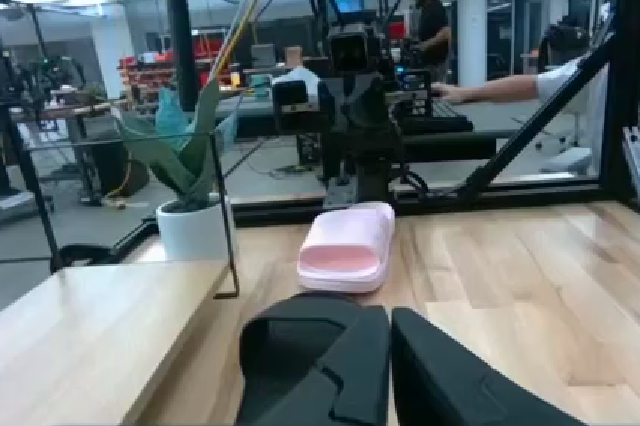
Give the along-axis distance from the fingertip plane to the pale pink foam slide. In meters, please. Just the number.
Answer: 0.415
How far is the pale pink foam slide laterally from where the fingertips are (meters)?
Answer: left by 0.011
